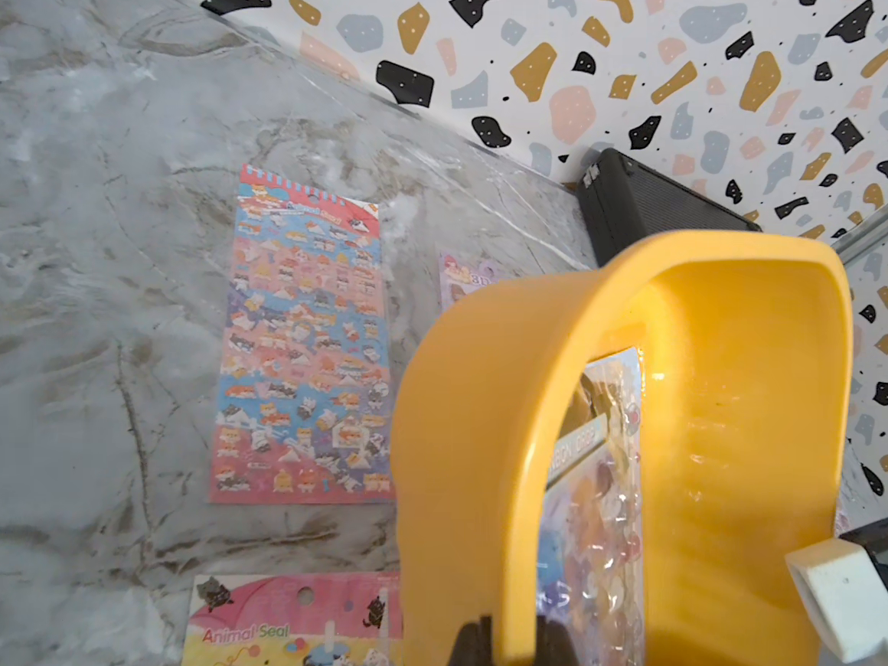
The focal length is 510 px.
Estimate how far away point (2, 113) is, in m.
0.27
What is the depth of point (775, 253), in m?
0.13
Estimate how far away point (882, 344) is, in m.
0.73
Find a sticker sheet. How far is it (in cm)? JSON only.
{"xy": [301, 448], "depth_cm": 27.2}
